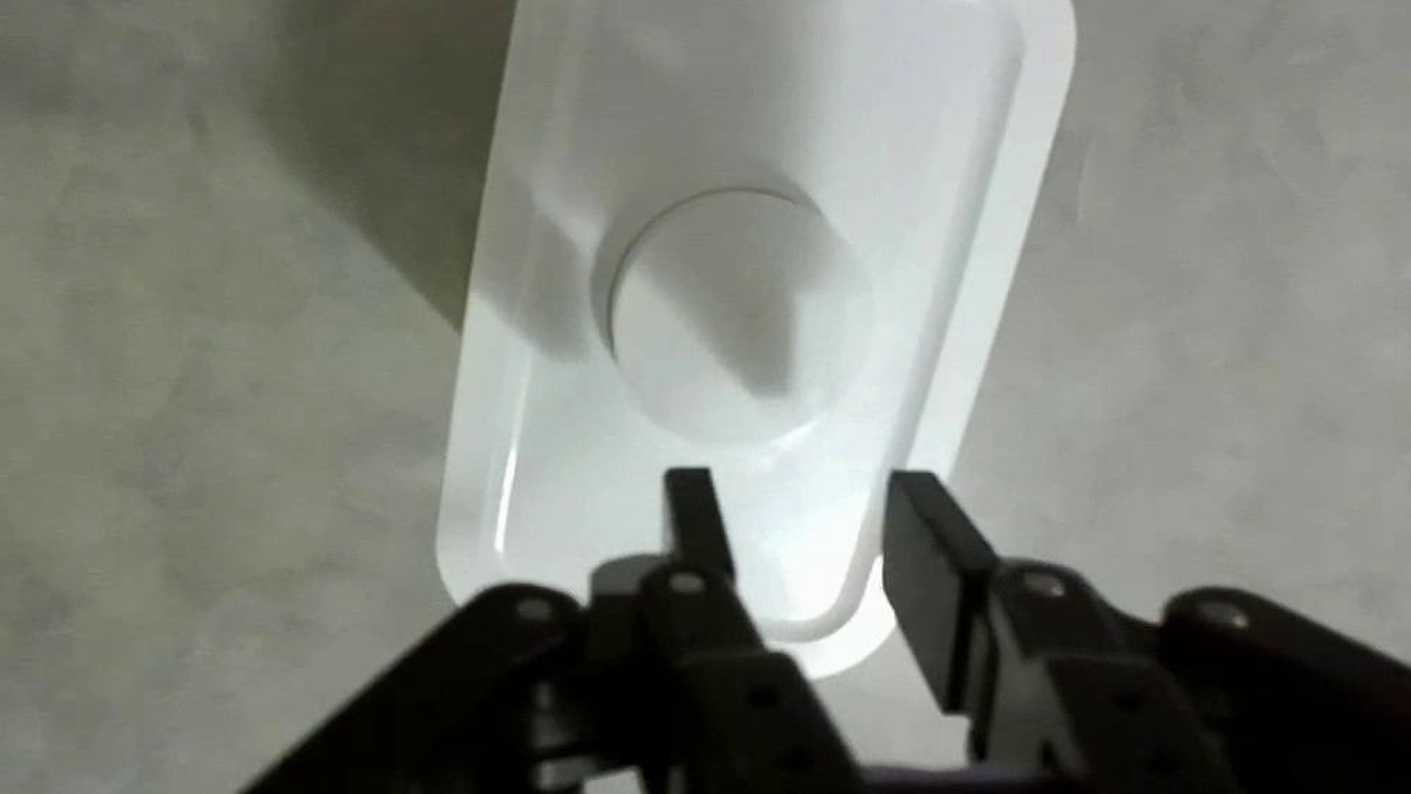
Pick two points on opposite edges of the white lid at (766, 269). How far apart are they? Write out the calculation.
Real span ≈ 11.0 cm
Edges: (481, 209), (999, 319)
Span in the image = √((999 - 481)² + (319 - 209)²) = 530 px
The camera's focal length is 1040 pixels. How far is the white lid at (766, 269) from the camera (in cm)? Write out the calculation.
Distance = focal length × real span / span in the image = 1040 × 11.0 / 530 = 21.6 cm
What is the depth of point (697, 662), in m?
0.103
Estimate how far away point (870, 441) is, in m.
0.218
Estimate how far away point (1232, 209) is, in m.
0.372
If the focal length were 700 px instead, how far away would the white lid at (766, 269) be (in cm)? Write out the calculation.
Distance = focal length × real span / span in the image = 700 × 11.0 / 530 = 14.5 cm
